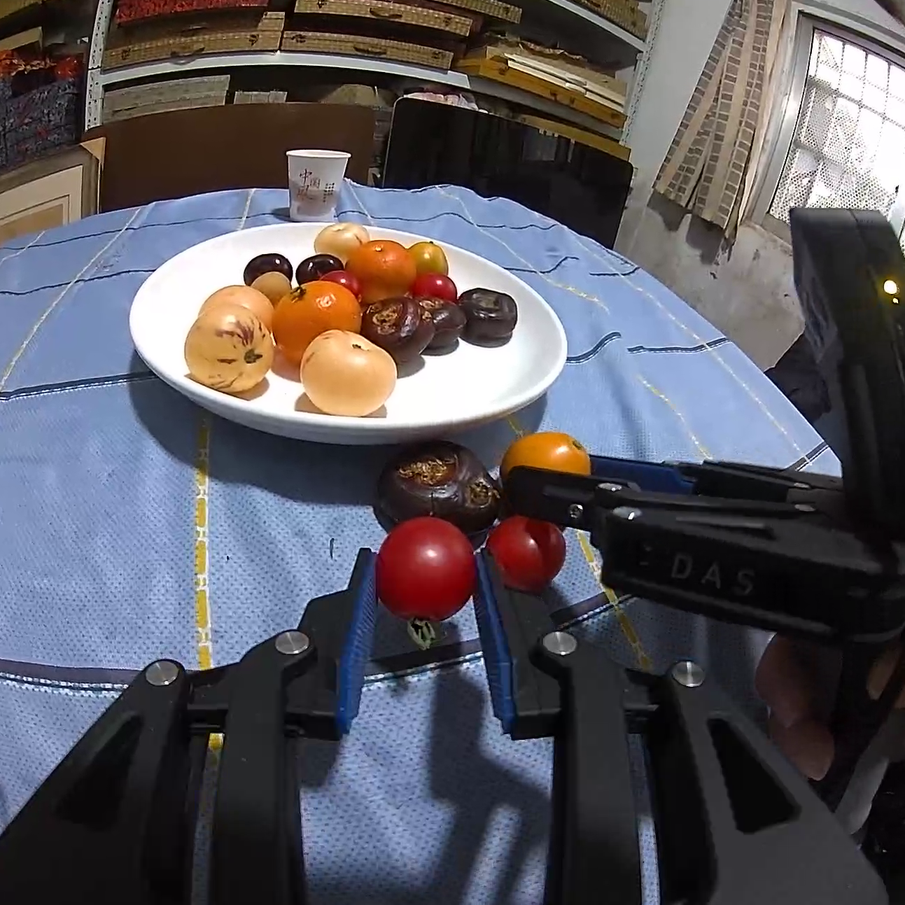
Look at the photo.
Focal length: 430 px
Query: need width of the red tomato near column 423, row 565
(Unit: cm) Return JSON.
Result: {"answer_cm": 2.7}
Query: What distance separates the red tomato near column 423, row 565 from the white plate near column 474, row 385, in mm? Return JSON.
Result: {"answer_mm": 141}
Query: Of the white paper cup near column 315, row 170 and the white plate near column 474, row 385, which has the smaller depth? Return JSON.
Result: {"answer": "white plate"}
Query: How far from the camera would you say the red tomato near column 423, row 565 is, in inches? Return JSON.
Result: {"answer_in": 4.3}
